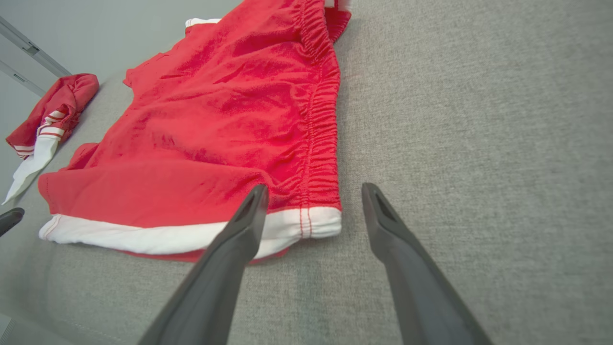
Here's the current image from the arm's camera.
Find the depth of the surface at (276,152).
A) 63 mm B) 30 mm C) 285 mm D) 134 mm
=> D
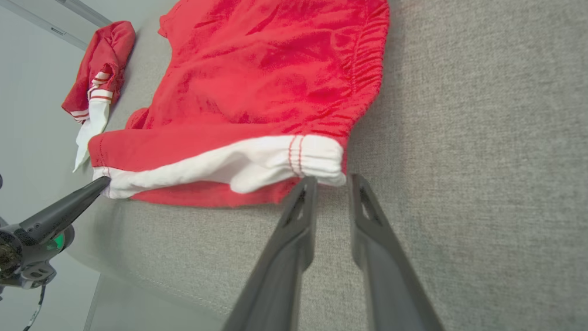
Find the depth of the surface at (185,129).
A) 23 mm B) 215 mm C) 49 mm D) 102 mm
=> B
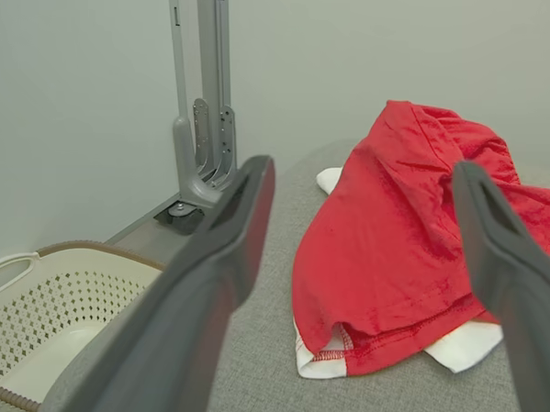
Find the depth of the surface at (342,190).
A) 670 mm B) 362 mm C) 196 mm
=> B
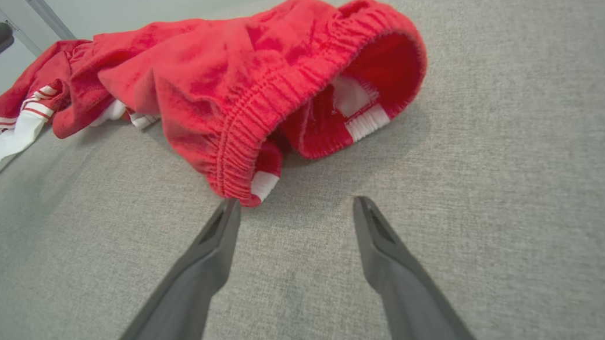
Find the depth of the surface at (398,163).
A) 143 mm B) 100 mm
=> A
